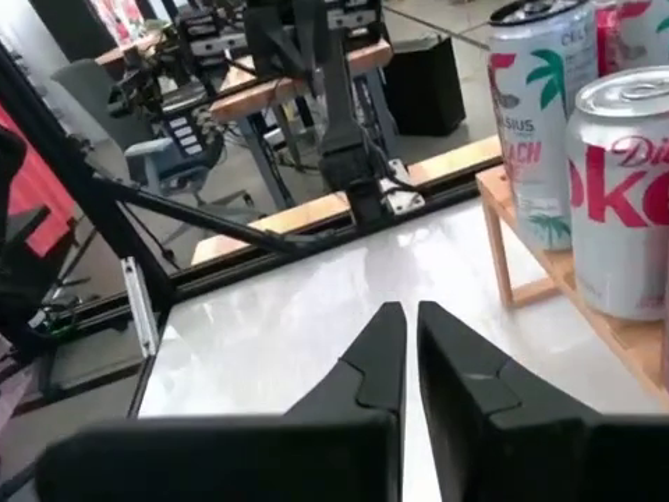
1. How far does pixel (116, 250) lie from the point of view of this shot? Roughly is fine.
Approximately 71 cm.
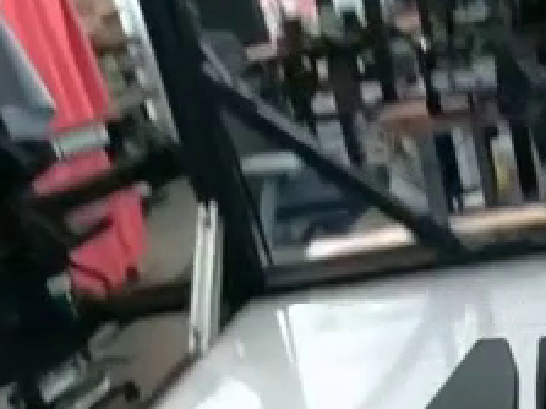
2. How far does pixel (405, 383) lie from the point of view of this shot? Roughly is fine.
Approximately 56 cm.
